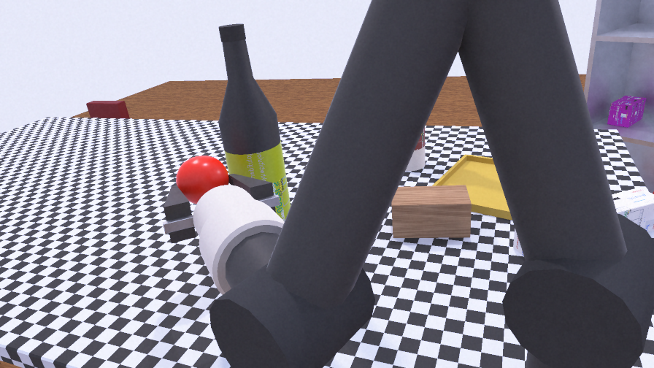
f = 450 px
Question: Identify the one closer to the camera: the spot at (609, 258) or the block at (431, 212).
Answer: spot at (609, 258)

Question: Camera distance of the bottle at (249, 121), in cm?
Answer: 55.6

Question: The spot at (612, 367) — depth, in cm?
Answer: 25.1

Question: Would you say the spot at (531, 361) lies more than 48 cm from where the camera is? Reply YES or NO.
Answer: NO

Question: I need the actual distance from the block at (431, 212) to the bottle at (249, 121), not the on-screen one. Answer in cm.
Answer: 26.8

Question: Length of the straight line joining the spot at (609, 258) and the spot at (530, 149), in cm?
Answer: 7.8

Question: What is the distance between the spot at (612, 367) and the spot at (201, 123), measured point to point, in cm?
Answer: 117.1

Question: Range to the spot at (201, 123), in cm?
Answer: 126.9

